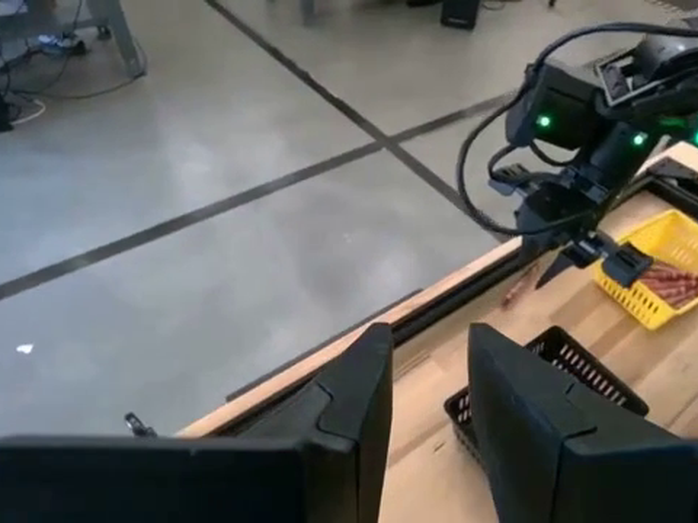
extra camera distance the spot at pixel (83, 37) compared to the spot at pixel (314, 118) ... 0.64 m
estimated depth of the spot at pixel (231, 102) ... 2.57 m
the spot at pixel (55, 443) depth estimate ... 0.04 m
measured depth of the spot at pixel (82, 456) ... 0.04 m
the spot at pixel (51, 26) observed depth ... 2.81 m
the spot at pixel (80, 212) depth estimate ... 1.96 m
